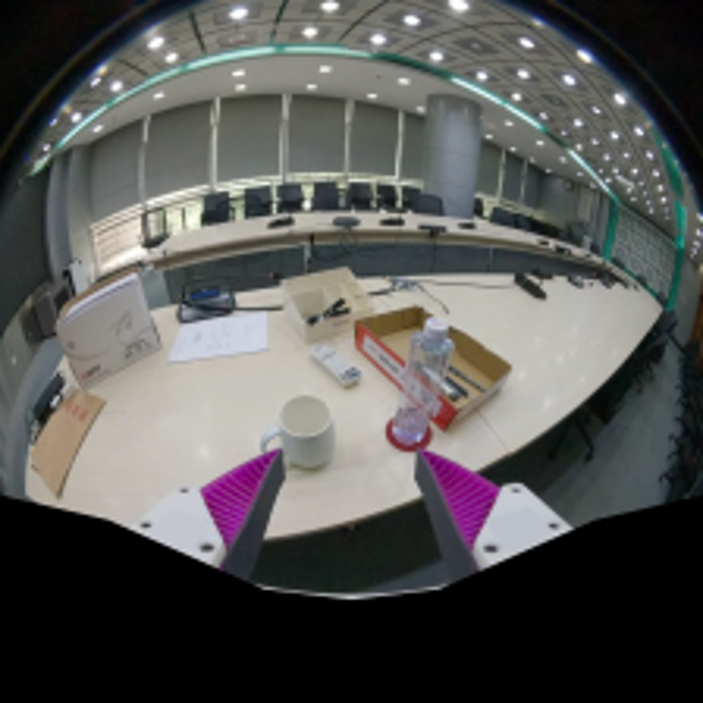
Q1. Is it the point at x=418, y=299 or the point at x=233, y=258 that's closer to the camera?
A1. The point at x=418, y=299

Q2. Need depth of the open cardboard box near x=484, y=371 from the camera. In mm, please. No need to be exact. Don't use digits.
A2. Six hundred thirty-two millimetres

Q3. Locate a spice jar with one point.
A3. No spice jar in this image

